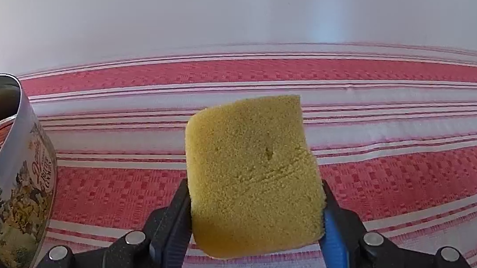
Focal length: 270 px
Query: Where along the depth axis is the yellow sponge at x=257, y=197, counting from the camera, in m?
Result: 0.095 metres
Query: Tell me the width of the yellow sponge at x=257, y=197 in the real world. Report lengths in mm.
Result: 49 millimetres
